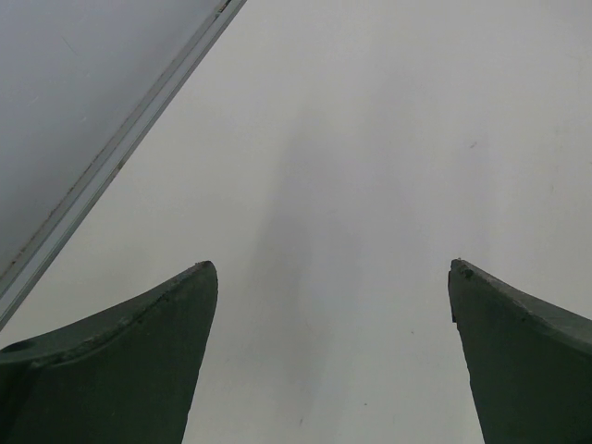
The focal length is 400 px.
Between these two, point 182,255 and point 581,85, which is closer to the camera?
point 182,255

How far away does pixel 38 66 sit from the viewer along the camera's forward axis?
0.998ft

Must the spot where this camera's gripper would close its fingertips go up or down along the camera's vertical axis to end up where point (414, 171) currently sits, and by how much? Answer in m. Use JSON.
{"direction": "up", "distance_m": 0.054}

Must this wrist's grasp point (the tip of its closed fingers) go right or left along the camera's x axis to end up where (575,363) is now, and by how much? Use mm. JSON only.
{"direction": "right", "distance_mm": 37}

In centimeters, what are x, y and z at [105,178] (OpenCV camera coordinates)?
(-14.7, -3.4, 32.4)

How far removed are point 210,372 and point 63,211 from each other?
0.202 meters

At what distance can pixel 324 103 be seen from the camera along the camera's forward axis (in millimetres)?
324

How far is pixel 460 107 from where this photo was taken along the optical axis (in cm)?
30.6

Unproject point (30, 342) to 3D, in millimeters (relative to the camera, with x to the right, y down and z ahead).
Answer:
(-52, 24, 83)

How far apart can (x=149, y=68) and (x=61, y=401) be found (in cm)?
39.7

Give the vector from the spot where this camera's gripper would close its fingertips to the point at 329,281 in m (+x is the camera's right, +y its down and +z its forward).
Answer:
(0.007, 0.018, 0.092)

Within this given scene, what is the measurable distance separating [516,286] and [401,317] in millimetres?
72

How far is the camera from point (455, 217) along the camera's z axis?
25.3 cm

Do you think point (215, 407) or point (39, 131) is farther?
point (39, 131)

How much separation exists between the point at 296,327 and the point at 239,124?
6.77 inches

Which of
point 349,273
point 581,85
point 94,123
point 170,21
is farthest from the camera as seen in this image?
point 170,21

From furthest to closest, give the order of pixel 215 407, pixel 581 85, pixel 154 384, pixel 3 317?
pixel 581 85 > pixel 3 317 > pixel 215 407 > pixel 154 384

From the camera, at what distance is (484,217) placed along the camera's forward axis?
25.1cm

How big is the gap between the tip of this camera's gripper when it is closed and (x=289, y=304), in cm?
9.3

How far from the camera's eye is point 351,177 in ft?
0.920

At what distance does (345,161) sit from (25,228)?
0.818 feet

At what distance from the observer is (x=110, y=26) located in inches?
13.90

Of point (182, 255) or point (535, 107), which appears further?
point (535, 107)

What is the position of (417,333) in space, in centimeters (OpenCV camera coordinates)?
(6.8, 6.3, 21.7)

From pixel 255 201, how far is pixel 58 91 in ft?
0.602

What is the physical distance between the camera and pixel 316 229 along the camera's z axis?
0.855ft

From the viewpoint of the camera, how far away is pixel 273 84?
343 mm
